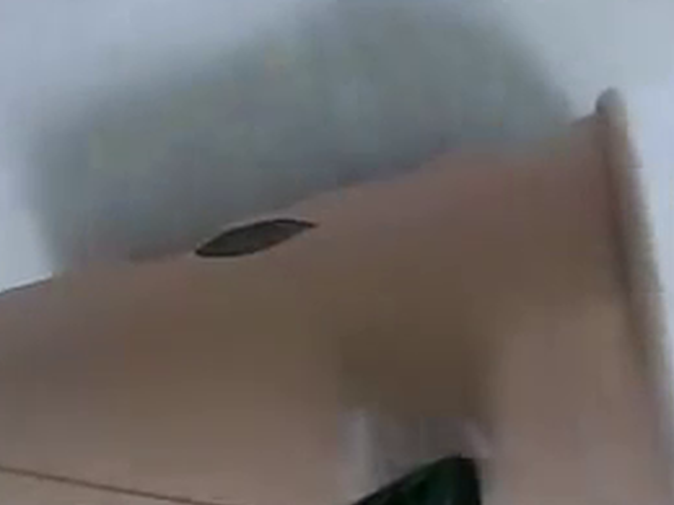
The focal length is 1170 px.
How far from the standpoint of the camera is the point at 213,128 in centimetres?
17.4

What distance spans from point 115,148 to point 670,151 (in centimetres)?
8.4

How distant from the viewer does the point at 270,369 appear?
0.150 meters

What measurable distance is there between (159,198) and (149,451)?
0.044m

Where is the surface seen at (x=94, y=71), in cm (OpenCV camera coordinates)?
(-3.3, -2.5, 16.7)

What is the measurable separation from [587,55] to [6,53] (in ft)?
0.268

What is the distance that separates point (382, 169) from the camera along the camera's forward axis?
180 mm

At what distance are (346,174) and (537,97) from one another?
0.103 feet

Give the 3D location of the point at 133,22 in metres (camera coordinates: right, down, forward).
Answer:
(-0.027, -0.031, 0.164)

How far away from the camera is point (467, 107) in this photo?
177 millimetres

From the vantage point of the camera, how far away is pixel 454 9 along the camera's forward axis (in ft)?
0.554

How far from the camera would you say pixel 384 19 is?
168mm

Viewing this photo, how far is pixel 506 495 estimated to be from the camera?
0.131 metres

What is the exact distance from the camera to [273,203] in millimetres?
182

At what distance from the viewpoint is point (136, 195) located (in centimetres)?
17.9

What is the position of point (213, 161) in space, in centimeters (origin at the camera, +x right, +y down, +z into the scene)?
(-1.8, -1.3, 17.7)

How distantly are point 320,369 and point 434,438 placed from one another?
1.8 cm
